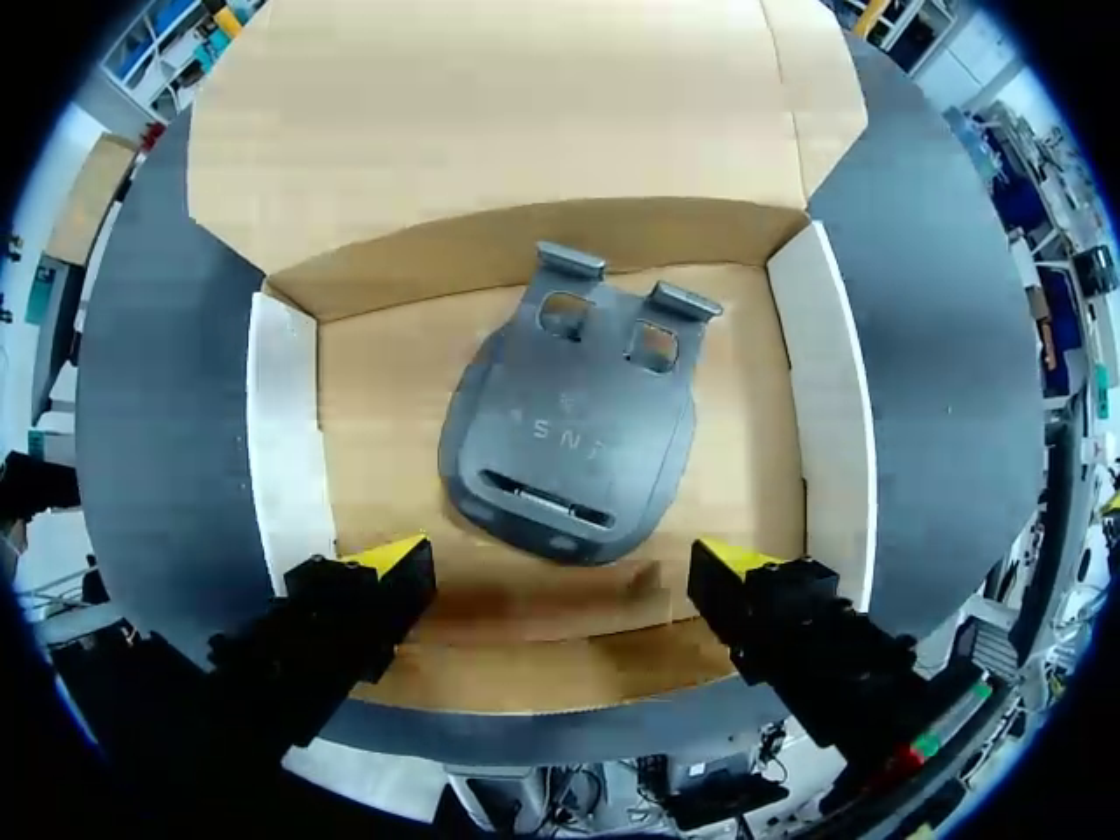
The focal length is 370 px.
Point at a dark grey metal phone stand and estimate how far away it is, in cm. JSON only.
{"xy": [571, 440], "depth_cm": 10.2}
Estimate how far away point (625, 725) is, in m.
0.116
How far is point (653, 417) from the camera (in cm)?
10.3
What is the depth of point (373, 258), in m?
0.099
